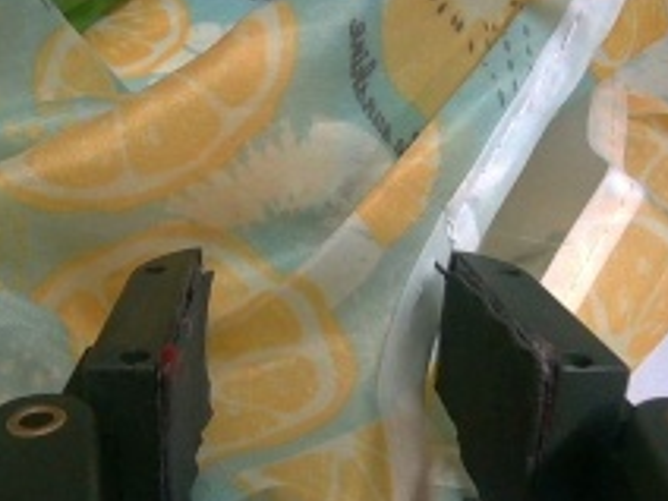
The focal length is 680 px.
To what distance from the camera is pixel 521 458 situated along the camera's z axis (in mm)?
76

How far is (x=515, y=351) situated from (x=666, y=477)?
0.78 inches

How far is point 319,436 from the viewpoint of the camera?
0.115 meters

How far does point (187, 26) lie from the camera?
0.180 meters

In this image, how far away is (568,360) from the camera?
73 millimetres

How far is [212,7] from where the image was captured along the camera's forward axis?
186 mm

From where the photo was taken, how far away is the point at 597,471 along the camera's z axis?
74mm

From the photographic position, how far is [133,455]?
0.071m

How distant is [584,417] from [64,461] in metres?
0.052

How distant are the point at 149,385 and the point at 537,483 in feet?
0.140

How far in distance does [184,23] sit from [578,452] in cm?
14.9

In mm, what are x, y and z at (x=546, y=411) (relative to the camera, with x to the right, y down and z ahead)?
(22, 17, 72)

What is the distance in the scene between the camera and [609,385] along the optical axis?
7.2cm

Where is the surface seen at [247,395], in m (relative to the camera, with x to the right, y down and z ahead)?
(-0.014, 0.023, 0.105)

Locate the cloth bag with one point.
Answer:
(225, 206)
